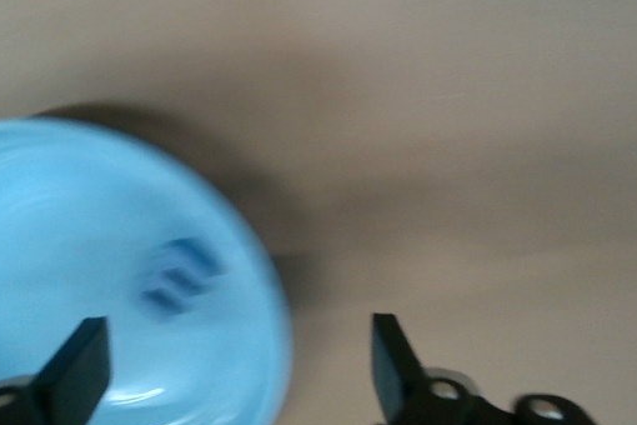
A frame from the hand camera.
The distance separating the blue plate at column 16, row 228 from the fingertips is 4.9 inches.
